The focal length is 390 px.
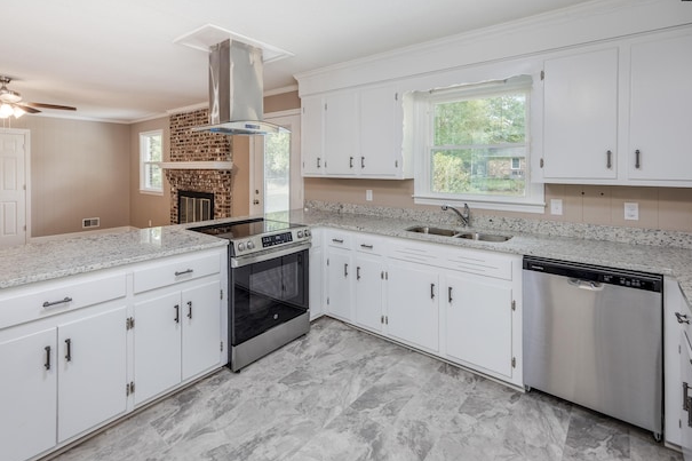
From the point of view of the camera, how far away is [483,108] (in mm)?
3311

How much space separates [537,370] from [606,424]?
16.7 inches

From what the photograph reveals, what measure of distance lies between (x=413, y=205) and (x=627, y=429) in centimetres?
225

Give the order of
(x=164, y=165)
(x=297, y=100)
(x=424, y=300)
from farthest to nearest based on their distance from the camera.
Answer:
(x=164, y=165) → (x=297, y=100) → (x=424, y=300)

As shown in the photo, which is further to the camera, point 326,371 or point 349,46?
point 349,46

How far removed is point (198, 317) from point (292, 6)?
83.3 inches

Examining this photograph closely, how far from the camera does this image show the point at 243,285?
8.94ft

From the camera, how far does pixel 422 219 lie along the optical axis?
363 centimetres

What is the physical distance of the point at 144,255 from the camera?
2.18m

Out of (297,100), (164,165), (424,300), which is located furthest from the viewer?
(164,165)

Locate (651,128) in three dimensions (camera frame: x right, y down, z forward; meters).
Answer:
(1.79, -0.60, 2.31)

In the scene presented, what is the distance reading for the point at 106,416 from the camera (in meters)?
2.06

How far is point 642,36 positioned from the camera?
7.59 ft

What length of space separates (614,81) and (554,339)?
5.29ft

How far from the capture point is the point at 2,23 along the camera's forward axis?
2807mm

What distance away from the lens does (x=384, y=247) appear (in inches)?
124

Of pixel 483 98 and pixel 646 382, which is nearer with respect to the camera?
pixel 646 382

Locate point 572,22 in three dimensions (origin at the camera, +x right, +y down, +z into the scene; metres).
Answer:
(1.46, -1.34, 2.53)

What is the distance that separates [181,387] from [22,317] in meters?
1.05

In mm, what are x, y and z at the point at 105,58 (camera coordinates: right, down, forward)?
(-2309, -1647, 3678)

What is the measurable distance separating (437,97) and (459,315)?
1.98 meters

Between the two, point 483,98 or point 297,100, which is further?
point 297,100

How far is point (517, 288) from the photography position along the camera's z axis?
2467 mm
